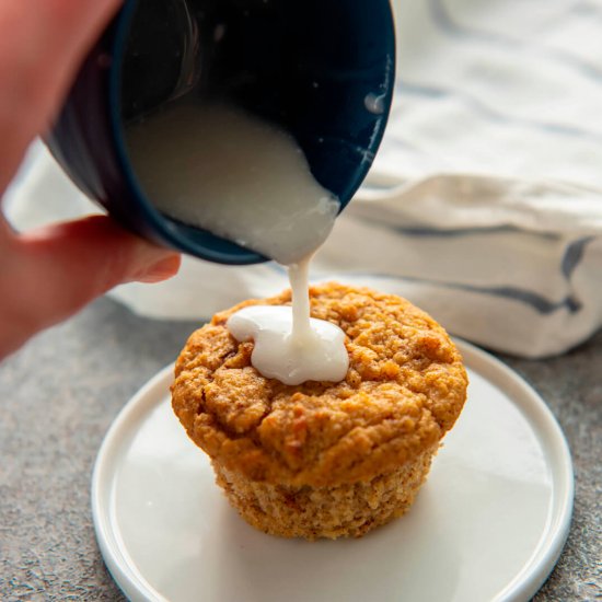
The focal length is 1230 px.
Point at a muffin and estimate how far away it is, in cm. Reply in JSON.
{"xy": [325, 423], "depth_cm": 30.4}
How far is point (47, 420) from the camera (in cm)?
38.6
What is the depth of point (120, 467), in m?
0.35
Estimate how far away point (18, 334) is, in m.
0.28
